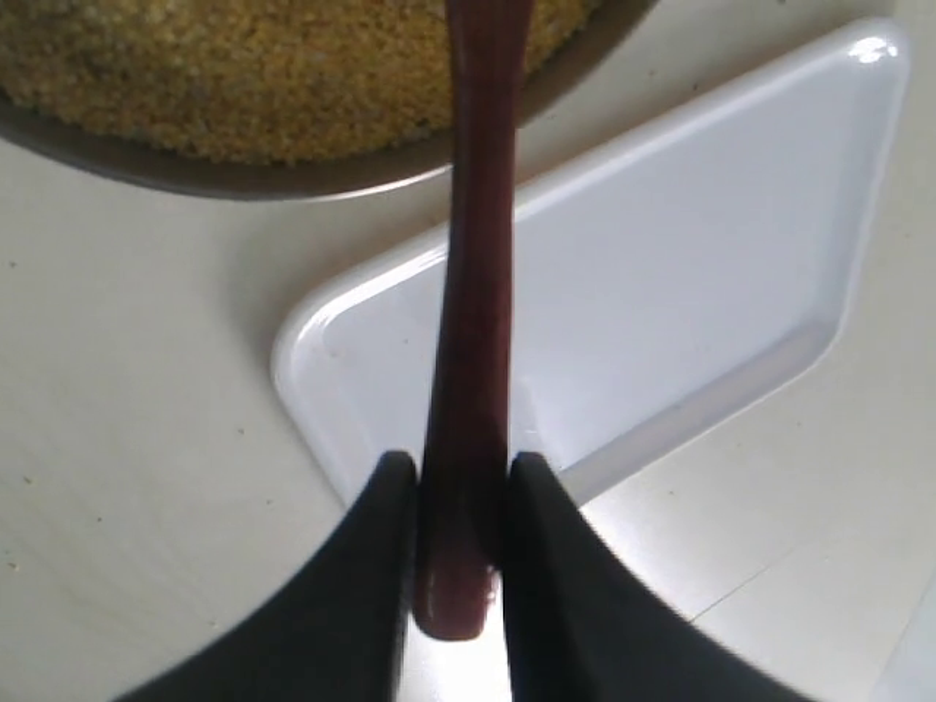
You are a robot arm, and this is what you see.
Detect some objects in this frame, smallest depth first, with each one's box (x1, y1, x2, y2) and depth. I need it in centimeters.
metal pan: [0, 0, 657, 200], 11.4 cm
yellow grain: [0, 0, 595, 164], 11.9 cm
white plastic tray: [273, 20, 910, 502], 30.5 cm

